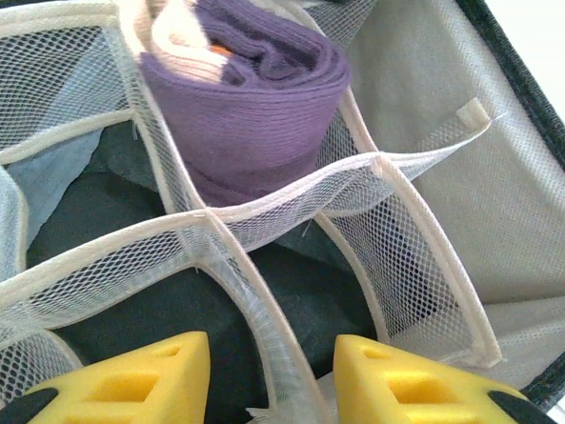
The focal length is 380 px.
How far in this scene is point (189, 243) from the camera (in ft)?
0.426

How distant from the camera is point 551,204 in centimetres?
13.8

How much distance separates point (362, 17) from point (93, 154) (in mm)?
142

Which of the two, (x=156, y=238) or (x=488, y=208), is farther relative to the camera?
(x=488, y=208)

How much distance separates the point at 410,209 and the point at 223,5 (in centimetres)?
9.2

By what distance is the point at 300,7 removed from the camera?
141mm

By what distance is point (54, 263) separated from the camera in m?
0.092

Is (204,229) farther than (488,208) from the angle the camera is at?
No

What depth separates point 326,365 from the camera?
0.593 feet

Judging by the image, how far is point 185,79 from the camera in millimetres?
98

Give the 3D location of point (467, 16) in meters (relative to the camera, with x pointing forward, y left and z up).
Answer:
(0.146, -0.071, 0.075)

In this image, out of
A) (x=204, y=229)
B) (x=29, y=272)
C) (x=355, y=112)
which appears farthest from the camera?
(x=355, y=112)

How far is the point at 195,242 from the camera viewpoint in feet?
0.426

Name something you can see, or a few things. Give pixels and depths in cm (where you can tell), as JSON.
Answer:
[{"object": "fat roll", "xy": [248, 109], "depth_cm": 10.5}, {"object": "divider", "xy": [257, 299]}]

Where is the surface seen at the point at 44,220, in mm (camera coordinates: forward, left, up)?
(164, 108, -4)

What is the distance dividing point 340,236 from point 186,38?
12.1 centimetres

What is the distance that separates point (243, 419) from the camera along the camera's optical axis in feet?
0.531

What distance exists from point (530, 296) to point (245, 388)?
0.409 ft
